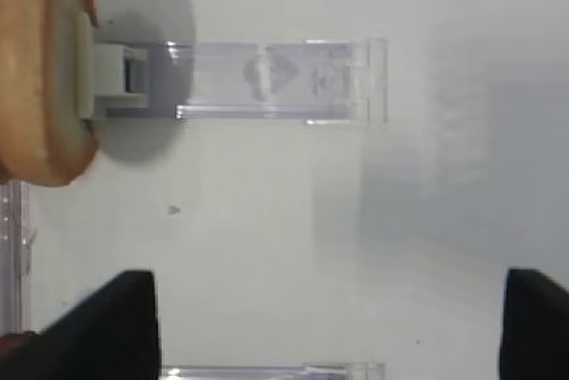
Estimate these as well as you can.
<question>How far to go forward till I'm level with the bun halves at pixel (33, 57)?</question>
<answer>around 9.7 cm</answer>
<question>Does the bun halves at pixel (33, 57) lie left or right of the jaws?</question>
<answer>left</answer>
